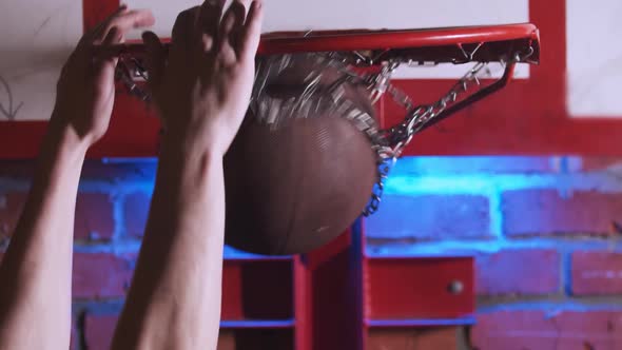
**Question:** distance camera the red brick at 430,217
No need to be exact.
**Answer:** 132 cm

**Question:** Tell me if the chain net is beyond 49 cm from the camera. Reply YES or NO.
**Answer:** YES

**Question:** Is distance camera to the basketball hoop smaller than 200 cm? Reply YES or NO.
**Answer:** YES

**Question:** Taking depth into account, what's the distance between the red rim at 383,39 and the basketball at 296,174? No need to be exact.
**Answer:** 18 cm

